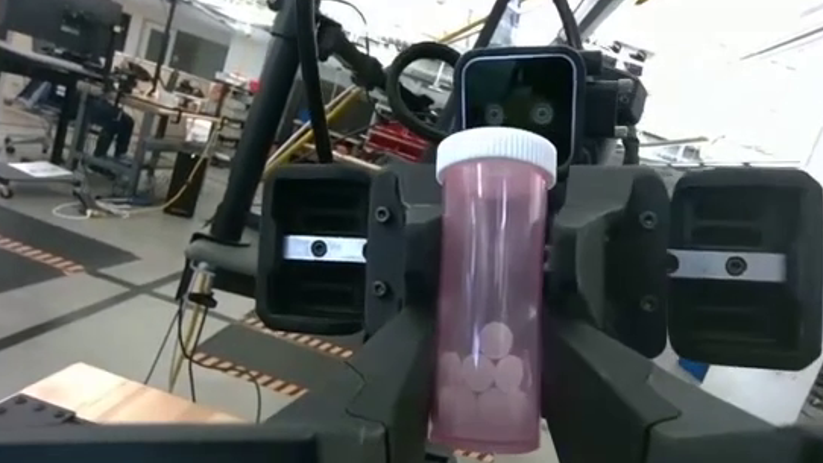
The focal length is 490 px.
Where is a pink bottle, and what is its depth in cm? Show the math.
Position in the image: (494, 161)
Edge pixels: (479, 451), (498, 127)
Size in the image = sqrt((498 - 479)^2 + (451 - 127)^2) = 325 px
Real size: about 6.2 cm
Depth = focal length * real size / size in the image = 490 * 6.2 / 325 = 9.3 cm
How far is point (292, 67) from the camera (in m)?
0.732
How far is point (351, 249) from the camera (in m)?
0.175
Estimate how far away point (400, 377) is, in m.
0.070
